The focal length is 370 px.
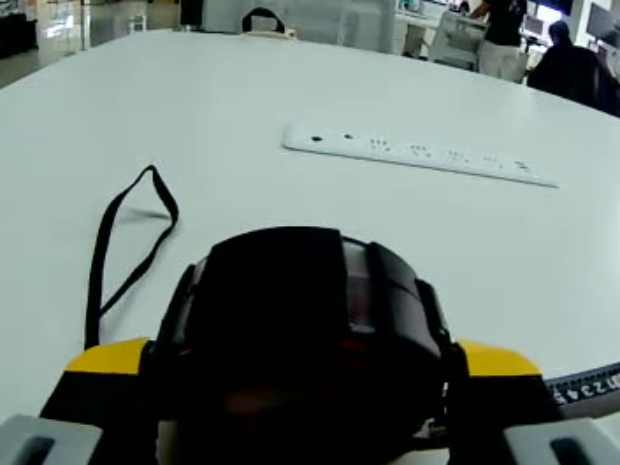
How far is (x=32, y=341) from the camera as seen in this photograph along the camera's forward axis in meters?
0.133

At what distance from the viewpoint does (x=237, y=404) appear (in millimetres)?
82

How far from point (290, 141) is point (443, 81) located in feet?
1.550

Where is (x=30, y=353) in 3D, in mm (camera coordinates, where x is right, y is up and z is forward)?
(-127, -62, 128)

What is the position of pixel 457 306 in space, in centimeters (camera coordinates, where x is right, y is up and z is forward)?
(8.1, -4.3, 19.1)

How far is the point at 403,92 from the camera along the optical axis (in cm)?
52.1

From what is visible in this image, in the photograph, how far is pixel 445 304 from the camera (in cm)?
19.2

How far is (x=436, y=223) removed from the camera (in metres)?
0.252

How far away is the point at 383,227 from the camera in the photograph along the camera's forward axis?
0.796 ft

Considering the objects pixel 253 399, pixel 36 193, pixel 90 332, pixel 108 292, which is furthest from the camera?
pixel 36 193

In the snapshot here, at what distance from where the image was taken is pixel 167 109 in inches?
14.05

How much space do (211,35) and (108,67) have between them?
1.166ft

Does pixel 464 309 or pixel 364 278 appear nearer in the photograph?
pixel 364 278

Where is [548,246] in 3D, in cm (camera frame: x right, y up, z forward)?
(18.4, -1.8, 24.4)

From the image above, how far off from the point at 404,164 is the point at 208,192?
177 millimetres

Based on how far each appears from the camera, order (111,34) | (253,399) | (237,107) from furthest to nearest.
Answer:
(111,34), (237,107), (253,399)

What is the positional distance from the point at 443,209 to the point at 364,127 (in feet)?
0.506

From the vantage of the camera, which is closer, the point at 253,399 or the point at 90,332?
the point at 253,399

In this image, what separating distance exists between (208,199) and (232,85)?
0.873ft

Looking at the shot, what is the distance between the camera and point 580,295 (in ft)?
0.659

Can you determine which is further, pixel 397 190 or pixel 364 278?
pixel 397 190

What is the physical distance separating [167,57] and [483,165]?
521mm

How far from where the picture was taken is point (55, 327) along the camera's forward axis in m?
0.143
